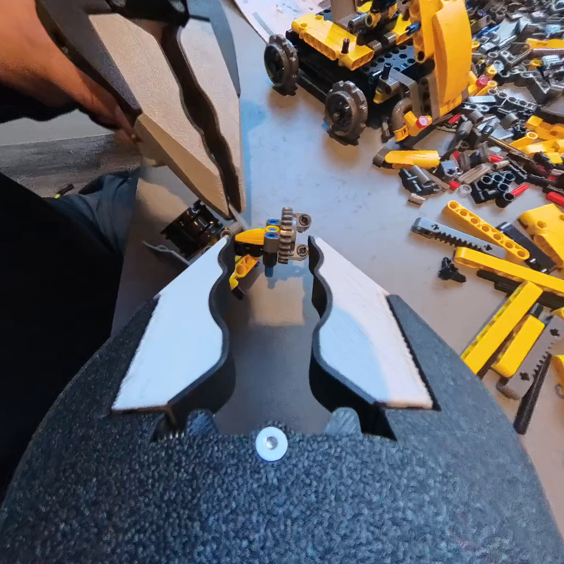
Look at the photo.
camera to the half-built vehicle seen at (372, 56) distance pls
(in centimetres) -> 20.4
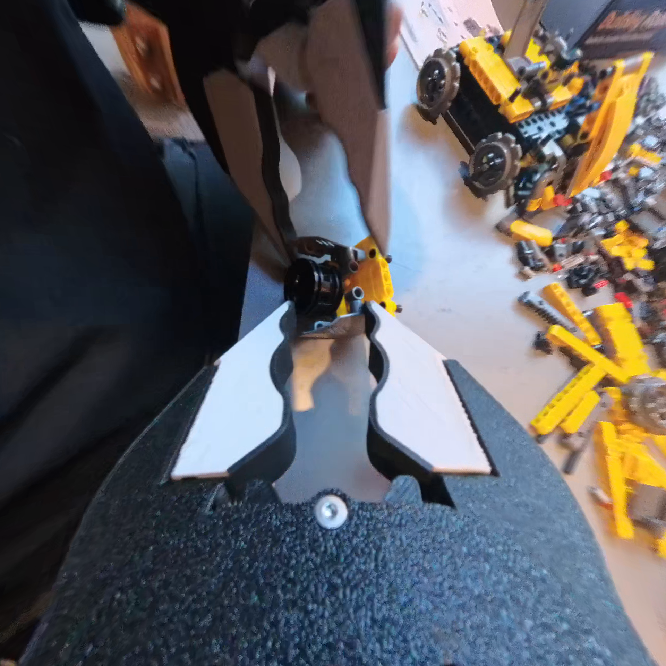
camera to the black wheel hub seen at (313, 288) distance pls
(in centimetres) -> 14.1
